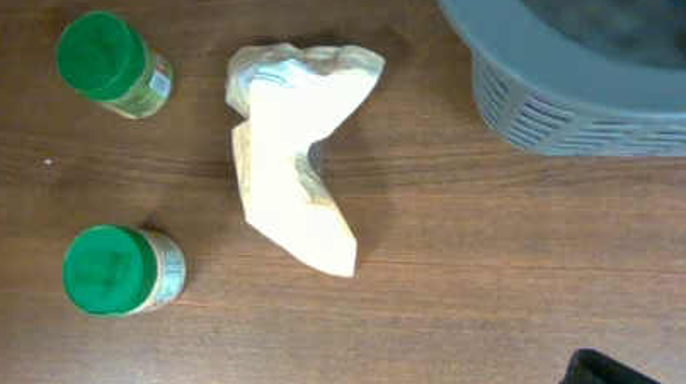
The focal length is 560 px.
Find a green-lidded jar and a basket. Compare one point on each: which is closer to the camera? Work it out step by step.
Green-lidded jar: at (111, 65), depth: about 42.5 cm
Basket: at (591, 85), depth: about 17.3 cm
Comparison: 17.3 < 42.5
Closer to the camera: basket
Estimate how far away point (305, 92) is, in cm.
41.1
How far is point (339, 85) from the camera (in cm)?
41.2
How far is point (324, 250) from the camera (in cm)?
41.4
